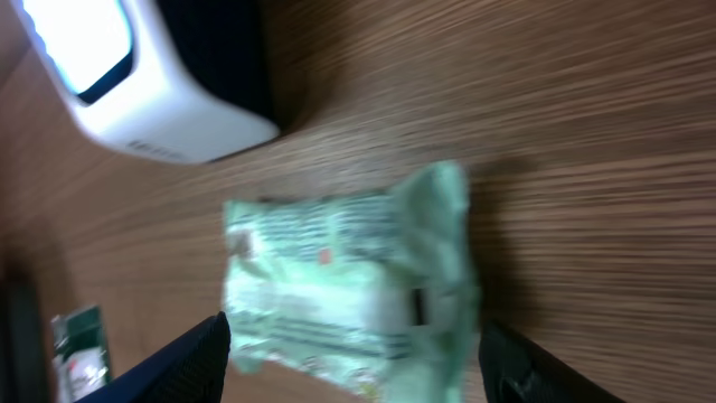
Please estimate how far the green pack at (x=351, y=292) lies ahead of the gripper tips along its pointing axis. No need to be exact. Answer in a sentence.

Measured along the approach axis, the fingertips are short of the green pack at (x=351, y=292) by 0.02 metres.

